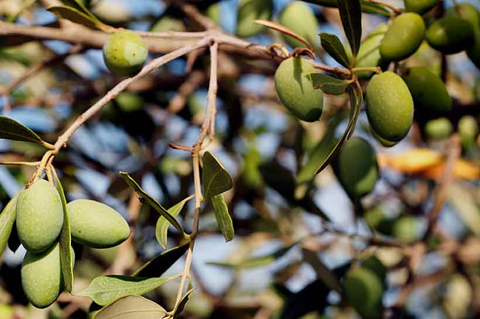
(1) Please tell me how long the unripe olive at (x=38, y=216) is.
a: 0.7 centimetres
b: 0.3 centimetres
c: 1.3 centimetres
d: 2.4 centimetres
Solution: d
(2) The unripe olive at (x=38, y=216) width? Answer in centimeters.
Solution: 1.5 centimetres.
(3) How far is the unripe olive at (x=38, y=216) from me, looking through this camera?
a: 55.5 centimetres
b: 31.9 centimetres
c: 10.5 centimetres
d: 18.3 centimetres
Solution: b
